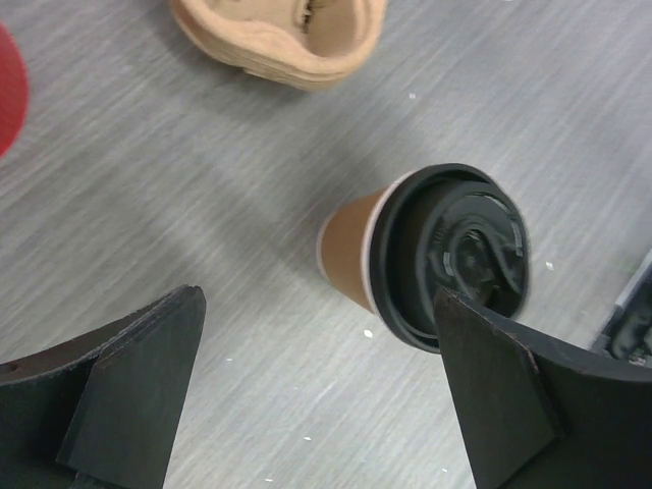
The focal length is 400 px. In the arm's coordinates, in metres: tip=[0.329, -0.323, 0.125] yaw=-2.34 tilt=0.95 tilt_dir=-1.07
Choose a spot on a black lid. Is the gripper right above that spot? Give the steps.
Black lid: pixel (449, 231)
Going straight down, the gripper lands at: (253, 277)
Offset right in the picture ≈ 0.064 m
Offset up in the picture ≈ 0.024 m
Picture right, in the arm's axes = (cos(yaw), sin(yaw)) = (cos(-2.34), sin(-2.34)) = (-0.696, -0.718)
Picture up, in the arm's axes = (-sin(yaw), cos(yaw)) = (0.718, -0.696)
Move = offset right × picture right + offset up × picture up = 0.064 × (-0.696, -0.718) + 0.024 × (0.718, -0.696) = (-0.027, -0.063) m
Target = tip + move = (0.329, -0.323) + (-0.027, -0.063) = (0.302, -0.386) m
Distance to move = √((-0.027)² + (-0.063)²) = 0.069 m
Lined up (within 0.02 m)? 0.069 ≥ 0.02, so no
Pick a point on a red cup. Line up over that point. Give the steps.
Red cup: pixel (10, 122)
Going straight down, the gripper lands at: (253, 277)
Offset right in the picture ≈ -0.122 m
Offset up in the picture ≈ 0.080 m
Picture right, in the arm's axes = (cos(yaw), sin(yaw)) = (cos(-2.34), sin(-2.34)) = (-0.696, -0.718)
Picture up, in the arm's axes = (-sin(yaw), cos(yaw)) = (0.718, -0.696)
Move = offset right × picture right + offset up × picture up = -0.122 × (-0.696, -0.718) + 0.080 × (0.718, -0.696) = (0.142, 0.032) m
Target = tip + move = (0.329, -0.323) + (0.142, 0.032) = (0.471, -0.291) m
Distance to move = √(0.142² + 0.032²) = 0.146 m
Lined up to begin with (within 0.02 m)? 0.146 ≥ 0.02, so no
